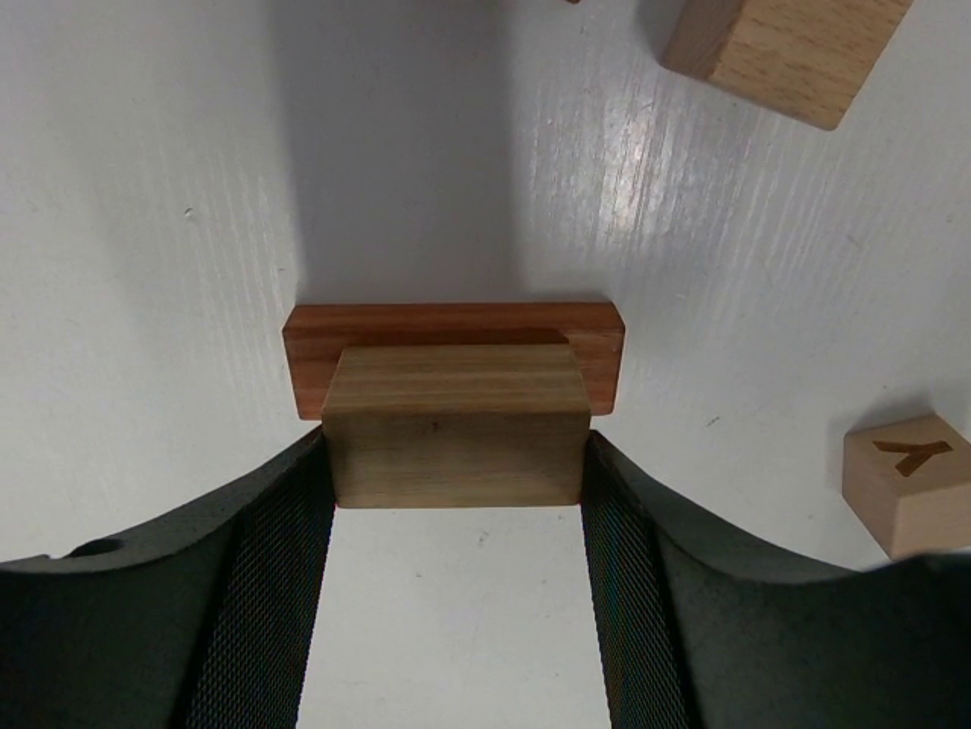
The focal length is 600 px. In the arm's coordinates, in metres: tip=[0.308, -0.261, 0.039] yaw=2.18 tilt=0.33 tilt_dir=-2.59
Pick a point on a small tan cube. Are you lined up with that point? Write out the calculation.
Small tan cube: at (905, 470)
Spot straight below the gripper: (459, 438)
Error right in the picture ≈ 0.134 m
Error up in the picture ≈ -0.025 m
Picture right, in the arm's axes = (cos(yaw), sin(yaw)) = (cos(2.18), sin(2.18)) = (-0.572, 0.820)
Picture up, in the arm's axes = (-sin(yaw), cos(yaw)) = (-0.820, -0.572)
Move = error right × picture right + error up × picture up = 0.134 × (-0.572, 0.820) + (-0.025) × (-0.820, -0.572) = (-0.056, 0.124) m
Goal = tip + move = (0.308, -0.261) + (-0.056, 0.124) = (0.252, -0.137) m
Distance to move = √((-0.056)² + 0.124²) = 0.136 m
Lined up (within 0.02 m)? 0.136 ≥ 0.02, so no
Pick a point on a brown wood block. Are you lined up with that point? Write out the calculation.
Brown wood block: at (800, 56)
Spot straight below the gripper: (459, 438)
Error right in the picture ≈ 0.064 m
Error up in the picture ≈ 0.086 m
Picture right, in the arm's axes = (cos(yaw), sin(yaw)) = (cos(2.18), sin(2.18)) = (-0.572, 0.820)
Picture up, in the arm's axes = (-sin(yaw), cos(yaw)) = (-0.820, -0.572)
Move = error right × picture right + error up × picture up = 0.064 × (-0.572, 0.820) + 0.086 × (-0.820, -0.572) = (-0.107, 0.003) m
Goal = tip + move = (0.308, -0.261) + (-0.107, 0.003) = (0.201, -0.258) m
Distance to move = √((-0.107)² + 0.003²) = 0.107 m
Lined up (within 0.02 m)? 0.107 ≥ 0.02, so no
